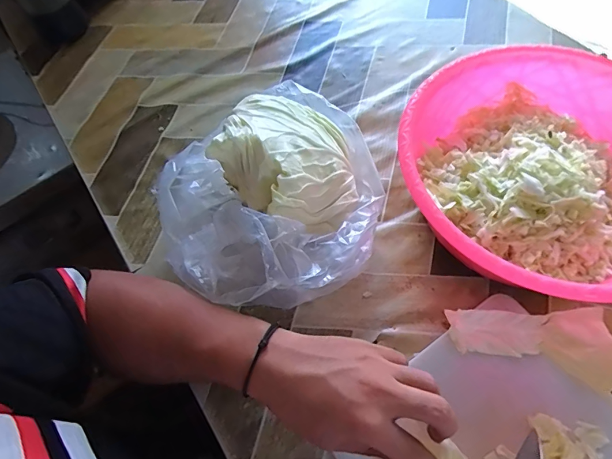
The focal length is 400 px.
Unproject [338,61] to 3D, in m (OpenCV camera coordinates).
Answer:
(0.041, -0.215, 0.506)

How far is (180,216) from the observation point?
0.372 m

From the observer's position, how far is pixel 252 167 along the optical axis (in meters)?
0.323

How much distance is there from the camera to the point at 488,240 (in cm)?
32.5

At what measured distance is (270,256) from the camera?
0.296 m

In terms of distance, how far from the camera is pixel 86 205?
72.0cm

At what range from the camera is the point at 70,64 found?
0.526 meters

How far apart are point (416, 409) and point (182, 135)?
1.216 ft

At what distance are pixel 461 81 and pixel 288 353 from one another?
0.981 feet

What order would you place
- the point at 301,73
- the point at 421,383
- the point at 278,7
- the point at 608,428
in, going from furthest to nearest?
the point at 278,7, the point at 301,73, the point at 608,428, the point at 421,383

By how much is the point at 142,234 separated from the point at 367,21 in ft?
1.348

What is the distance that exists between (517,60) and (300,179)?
245mm

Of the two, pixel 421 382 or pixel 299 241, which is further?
pixel 299 241

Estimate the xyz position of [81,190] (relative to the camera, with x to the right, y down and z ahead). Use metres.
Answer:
(-0.386, -0.066, 0.673)

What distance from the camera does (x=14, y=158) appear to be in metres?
0.660

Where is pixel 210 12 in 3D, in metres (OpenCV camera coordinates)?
(-0.136, -0.308, 0.560)

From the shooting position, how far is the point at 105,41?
52.8 centimetres

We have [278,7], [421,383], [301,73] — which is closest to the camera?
[421,383]

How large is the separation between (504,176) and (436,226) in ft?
0.299

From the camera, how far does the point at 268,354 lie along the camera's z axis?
26.7 cm

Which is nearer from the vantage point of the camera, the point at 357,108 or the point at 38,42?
the point at 357,108

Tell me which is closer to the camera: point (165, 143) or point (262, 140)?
point (262, 140)

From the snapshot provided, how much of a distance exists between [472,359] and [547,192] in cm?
14.7
